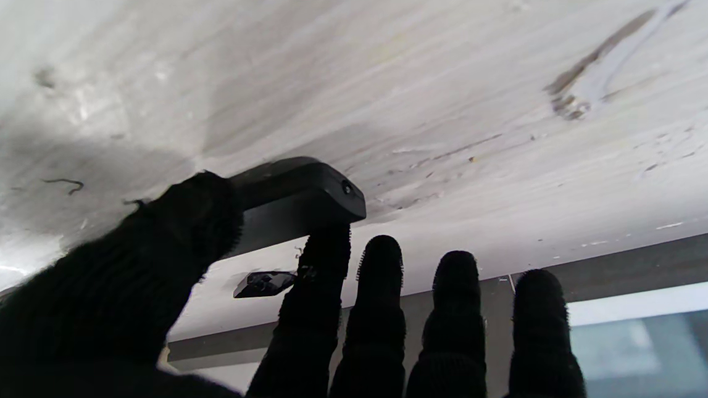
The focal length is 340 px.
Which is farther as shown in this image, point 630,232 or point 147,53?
point 630,232

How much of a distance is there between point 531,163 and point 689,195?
15.6 centimetres

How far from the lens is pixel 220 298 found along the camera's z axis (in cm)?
30.1

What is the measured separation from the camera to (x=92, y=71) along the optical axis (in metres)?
0.07

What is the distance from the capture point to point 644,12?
76 millimetres

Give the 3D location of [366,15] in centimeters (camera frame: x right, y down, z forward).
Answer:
(0.2, -3.5, 6.6)

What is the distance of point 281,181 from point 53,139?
6.0 cm

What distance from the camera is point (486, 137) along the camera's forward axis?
0.11 meters

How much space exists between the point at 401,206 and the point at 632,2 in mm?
104

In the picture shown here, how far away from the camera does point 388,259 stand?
141mm

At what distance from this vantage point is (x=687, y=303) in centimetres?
37.0

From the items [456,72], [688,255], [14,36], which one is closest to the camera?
[14,36]

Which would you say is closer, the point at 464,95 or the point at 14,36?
the point at 14,36

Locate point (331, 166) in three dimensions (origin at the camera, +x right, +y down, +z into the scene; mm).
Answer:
(-8, -11, 113)

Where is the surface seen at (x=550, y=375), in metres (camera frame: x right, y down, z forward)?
(0.062, 0.056, 0.105)

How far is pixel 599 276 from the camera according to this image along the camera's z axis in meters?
0.41

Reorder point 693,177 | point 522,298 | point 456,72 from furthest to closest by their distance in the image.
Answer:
1. point 693,177
2. point 522,298
3. point 456,72

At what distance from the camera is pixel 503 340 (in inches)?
17.22

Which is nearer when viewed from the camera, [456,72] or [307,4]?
[307,4]

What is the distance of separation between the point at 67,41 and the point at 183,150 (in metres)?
0.04

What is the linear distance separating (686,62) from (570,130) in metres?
0.03

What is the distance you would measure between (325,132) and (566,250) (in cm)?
31.4

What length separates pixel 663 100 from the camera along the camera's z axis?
0.11 m
